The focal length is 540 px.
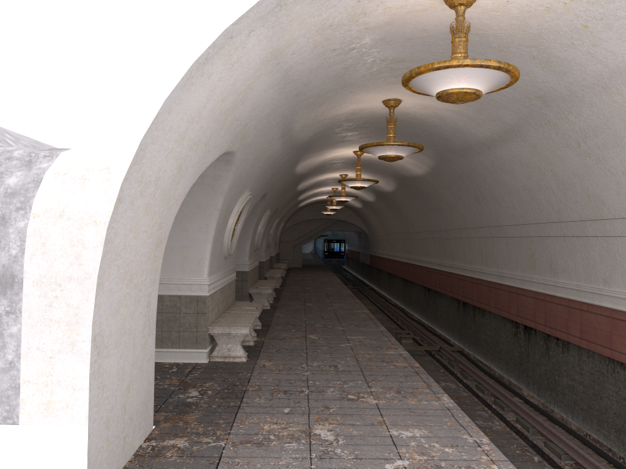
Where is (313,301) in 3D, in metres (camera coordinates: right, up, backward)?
(0.01, -1.96, -15.75)

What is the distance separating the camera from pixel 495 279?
38.6 ft

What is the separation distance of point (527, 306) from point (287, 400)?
5.87 m

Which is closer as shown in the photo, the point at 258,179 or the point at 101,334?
the point at 101,334

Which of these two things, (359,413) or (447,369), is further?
(447,369)

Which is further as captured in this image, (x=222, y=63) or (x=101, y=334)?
(x=222, y=63)

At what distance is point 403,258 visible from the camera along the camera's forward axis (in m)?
22.3

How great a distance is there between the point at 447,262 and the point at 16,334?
1244 cm

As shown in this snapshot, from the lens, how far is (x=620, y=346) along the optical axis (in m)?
7.15

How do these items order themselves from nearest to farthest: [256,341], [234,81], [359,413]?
[234,81] → [359,413] → [256,341]

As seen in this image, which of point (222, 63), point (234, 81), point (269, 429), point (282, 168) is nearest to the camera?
point (222, 63)

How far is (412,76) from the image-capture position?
4.62m

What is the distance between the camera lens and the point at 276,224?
21.1 meters

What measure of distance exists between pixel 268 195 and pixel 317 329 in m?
3.71

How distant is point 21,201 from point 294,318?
781 cm

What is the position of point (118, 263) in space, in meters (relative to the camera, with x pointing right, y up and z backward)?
(-1.40, -0.21, -3.90)

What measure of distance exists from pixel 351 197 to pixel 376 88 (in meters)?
10.2

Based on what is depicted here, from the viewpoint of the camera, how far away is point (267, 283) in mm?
15958

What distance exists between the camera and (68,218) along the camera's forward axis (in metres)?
5.28

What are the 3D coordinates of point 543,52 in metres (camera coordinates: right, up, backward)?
(2.38, 1.89, -5.62)

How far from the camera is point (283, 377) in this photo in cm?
711

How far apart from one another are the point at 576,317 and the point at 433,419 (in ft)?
13.0

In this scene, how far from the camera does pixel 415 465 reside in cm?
442
